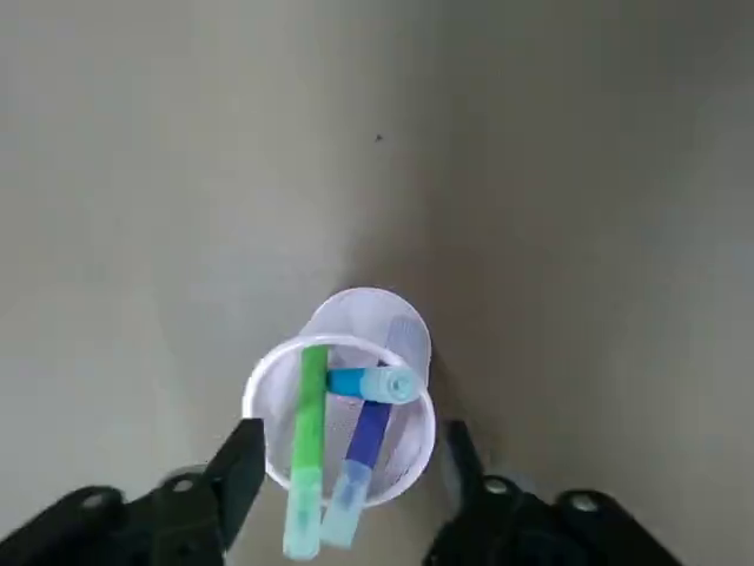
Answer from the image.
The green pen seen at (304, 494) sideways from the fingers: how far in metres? left 0.026 m
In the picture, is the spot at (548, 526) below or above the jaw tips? below
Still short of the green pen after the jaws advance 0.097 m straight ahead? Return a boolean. false
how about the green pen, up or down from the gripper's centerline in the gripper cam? down
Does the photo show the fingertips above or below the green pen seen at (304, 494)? above
